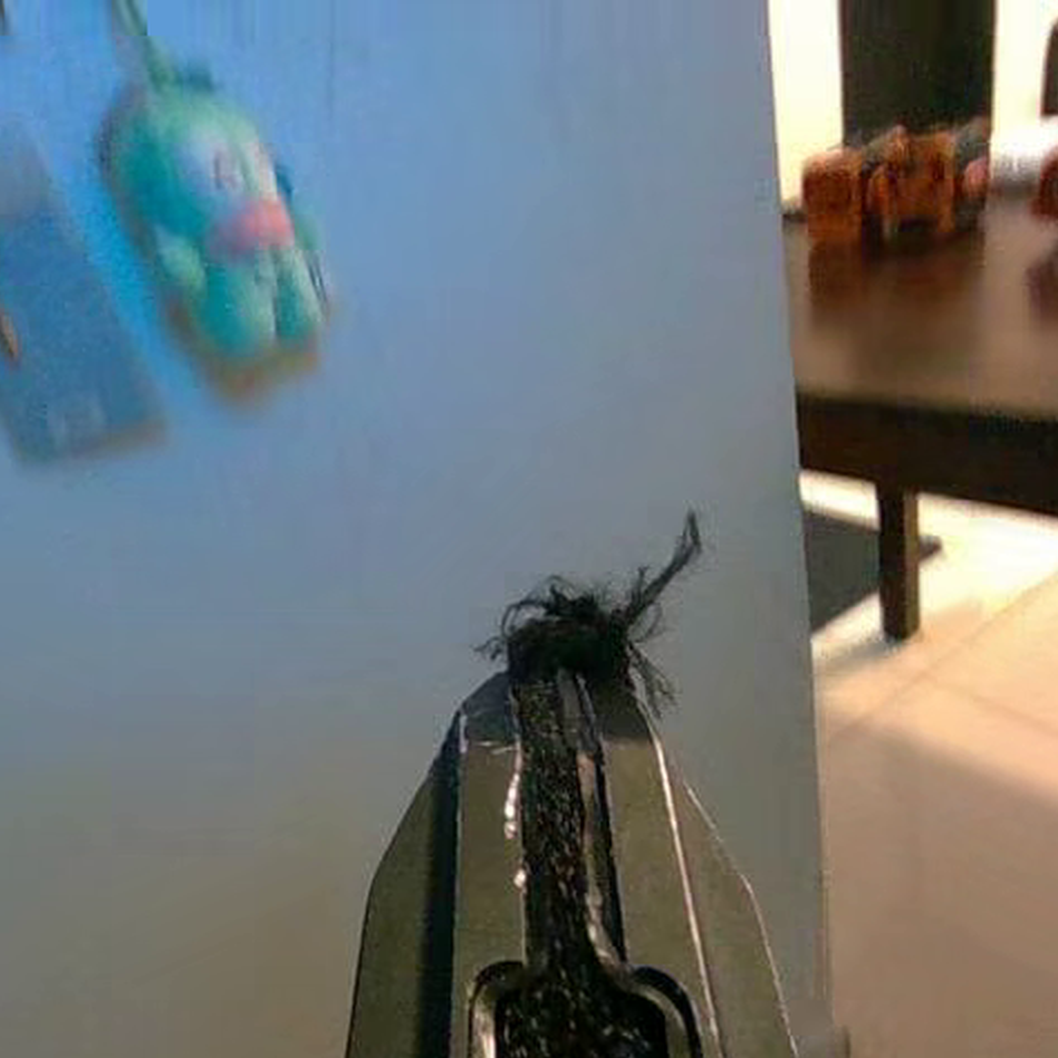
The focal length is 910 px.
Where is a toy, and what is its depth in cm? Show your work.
Position in the image: (231, 217)
Endpoints: (126, 219), (266, 154)
Size in the image = √((266 - 126)² + (219 - 154)²) = 154 px
Physical size ≈ 5.5 cm
Depth = focal length · physical size / size in the image = 910 · 5.5 / 154 = 32.5 cm
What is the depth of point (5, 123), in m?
0.29
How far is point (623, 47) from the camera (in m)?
0.38
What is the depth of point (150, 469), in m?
0.34
